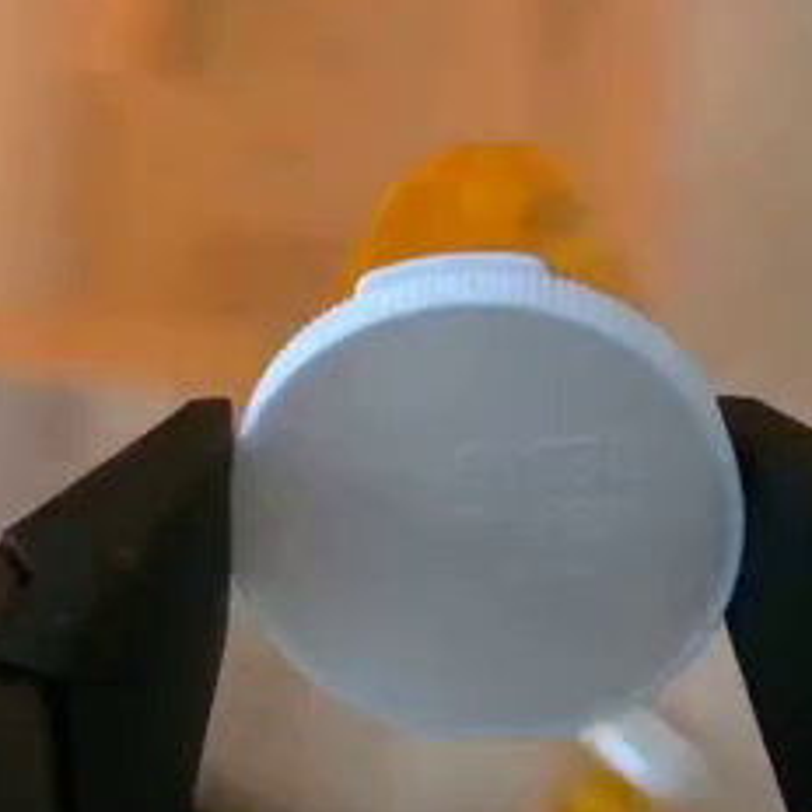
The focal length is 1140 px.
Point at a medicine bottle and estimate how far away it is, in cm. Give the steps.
Location: (484, 498)
Edges: (341, 298), (626, 709)
Size in pixels = √((626 − 341)² + (709 − 298)²) = 500 px
True size ≈ 4.2 cm
Distance = focal length × true size / size in pixels = 1140 × 4.2 / 500 = 9.6 cm
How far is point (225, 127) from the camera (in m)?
0.323
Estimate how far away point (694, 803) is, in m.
0.301
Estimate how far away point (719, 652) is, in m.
0.295
